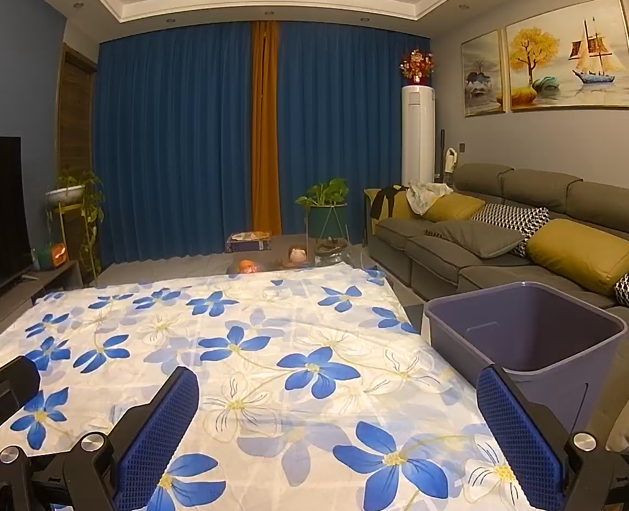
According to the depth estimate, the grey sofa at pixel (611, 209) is 4.3 feet from the camera.
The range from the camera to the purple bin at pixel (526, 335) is 1.6 feet.
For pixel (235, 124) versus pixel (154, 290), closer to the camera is pixel (154, 290).
